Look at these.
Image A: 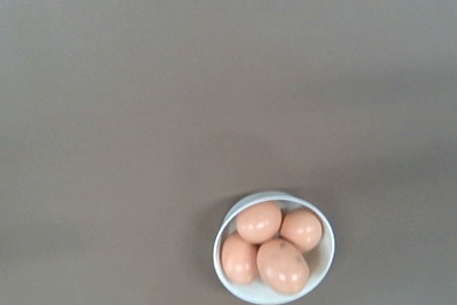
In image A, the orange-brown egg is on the right.
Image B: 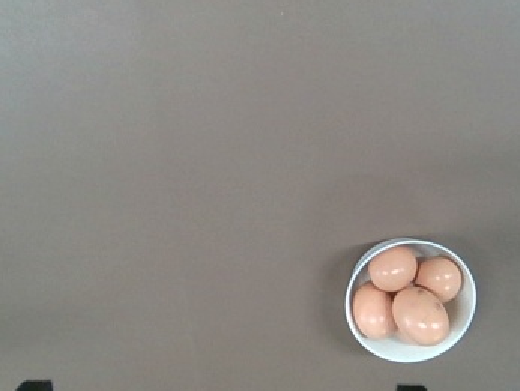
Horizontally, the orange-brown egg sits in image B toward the right.
